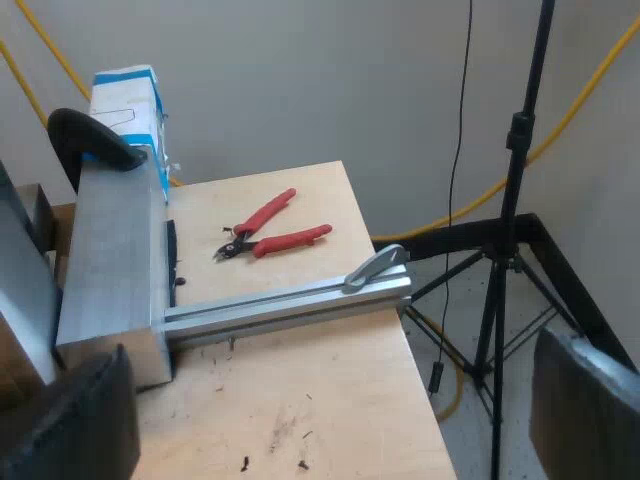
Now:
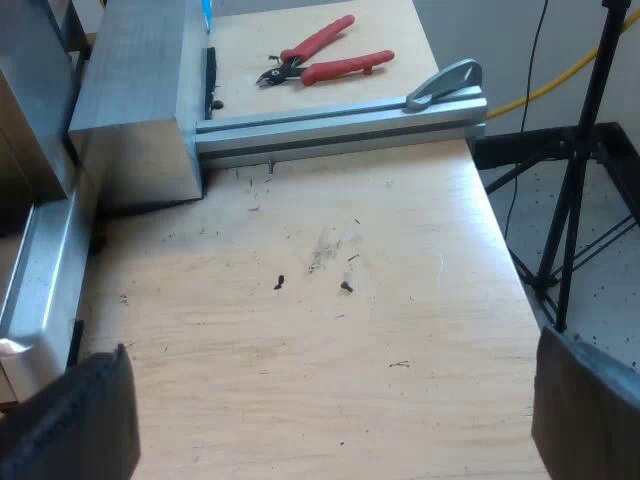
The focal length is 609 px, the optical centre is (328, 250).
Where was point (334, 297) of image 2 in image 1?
[293, 476]
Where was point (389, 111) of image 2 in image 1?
[330, 292]
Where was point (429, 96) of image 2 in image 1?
[363, 278]
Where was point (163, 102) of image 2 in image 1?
[138, 310]
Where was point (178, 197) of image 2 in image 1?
[150, 382]
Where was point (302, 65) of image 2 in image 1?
[253, 238]
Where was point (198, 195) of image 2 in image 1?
[168, 379]
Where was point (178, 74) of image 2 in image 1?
[149, 278]
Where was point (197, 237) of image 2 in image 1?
[170, 421]
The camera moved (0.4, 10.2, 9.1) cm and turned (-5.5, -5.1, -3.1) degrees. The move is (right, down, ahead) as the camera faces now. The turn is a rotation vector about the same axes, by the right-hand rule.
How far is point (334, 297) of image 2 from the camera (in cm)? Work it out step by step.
In image 1: (293, 476)
Lens distortion: small
Corrected for the turn = (293, 476) rotated by (5.5, 5.1, 3.1) degrees = (337, 411)
Parallax in y = 411 - 297 = 114 px
Pixels from centre = 411 - 250 = 161 px
Depth = (focal length · move down - pixels from centre · move ahead) / parallax = (609 · 10.2 - 161 · 9.1) / 114 = (6211.8 - 1465.1) / 114 = 4746.7 / 114 = 41.6 cm
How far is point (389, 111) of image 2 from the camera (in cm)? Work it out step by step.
In image 1: (330, 292)
Lens distortion: small
Corrected for the turn = (330, 292) rotated by (5.5, 5.1, 3.1) degrees = (384, 235)
Parallax in y = 235 - 111 = 124 px
Pixels from centre = 235 - 250 = -15 px
Depth = (focal length · move down - pixels from centre · move ahead) / parallax = (609 · 10.2 - (-15) · 9.1) / 124 = (6211.8 - (-136.5)) / 124 = 6348.3 / 124 = 51.2 cm
